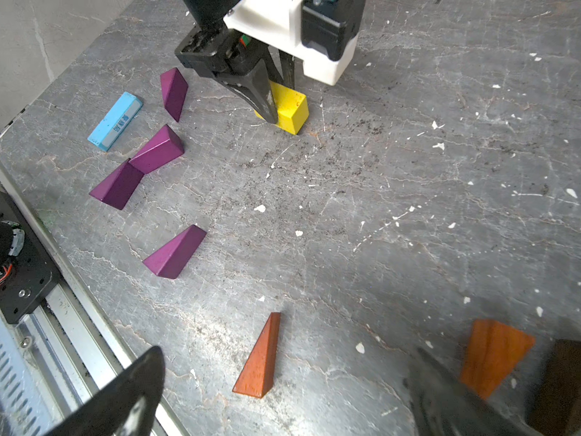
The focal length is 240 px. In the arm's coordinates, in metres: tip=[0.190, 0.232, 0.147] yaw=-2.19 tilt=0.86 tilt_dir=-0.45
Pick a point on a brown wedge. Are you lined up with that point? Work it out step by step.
Brown wedge: pixel (580, 385)
Spot straight below the gripper: (320, 338)
Error right in the picture: about 0.168 m
Error up in the picture: about -0.022 m
Picture right, in the arm's axes = (cos(yaw), sin(yaw)) = (cos(-2.19), sin(-2.19)) = (-0.580, -0.814)
Picture up, in the arm's axes = (-sin(yaw), cos(yaw)) = (0.814, -0.580)
Move = error right * picture right + error up * picture up = 0.168 * (-0.580, -0.814) + (-0.022) * (0.814, -0.580) = (-0.115, -0.124) m
New position = tip + move = (0.190, 0.232) + (-0.115, -0.124) = (0.075, 0.108) m
Length of the move = sqrt((-0.115)^2 + (-0.124)^2) = 0.169 m
Lined up (within 0.02 m)? 0.169 >= 0.02, so no
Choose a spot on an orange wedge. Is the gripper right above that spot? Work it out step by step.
Orange wedge: pixel (259, 358)
Spot straight below the gripper: (320, 338)
Error right in the picture: about -0.048 m
Error up in the picture: about -0.014 m
Picture right, in the arm's axes = (cos(yaw), sin(yaw)) = (cos(-2.19), sin(-2.19)) = (-0.580, -0.814)
Picture up, in the arm's axes = (-sin(yaw), cos(yaw)) = (0.814, -0.580)
Move = error right * picture right + error up * picture up = -0.048 * (-0.580, -0.814) + (-0.014) * (0.814, -0.580) = (0.016, 0.047) m
New position = tip + move = (0.190, 0.232) + (0.016, 0.047) = (0.206, 0.279) m
Length of the move = sqrt(0.016^2 + 0.047^2) = 0.050 m
Lined up (within 0.02 m)? 0.050 >= 0.02, so no
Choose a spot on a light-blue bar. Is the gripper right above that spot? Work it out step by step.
Light-blue bar: pixel (116, 120)
Spot straight below the gripper: (320, 338)
Error right in the picture: about -0.277 m
Error up in the picture: about 0.257 m
Picture right, in the arm's axes = (cos(yaw), sin(yaw)) = (cos(-2.19), sin(-2.19)) = (-0.580, -0.814)
Picture up, in the arm's axes = (-sin(yaw), cos(yaw)) = (0.814, -0.580)
Move = error right * picture right + error up * picture up = -0.277 * (-0.580, -0.814) + 0.257 * (0.814, -0.580) = (0.370, 0.076) m
New position = tip + move = (0.190, 0.232) + (0.370, 0.076) = (0.560, 0.308) m
Length of the move = sqrt(0.370^2 + 0.076^2) = 0.378 m
Lined up (within 0.02 m)? 0.378 >= 0.02, so no
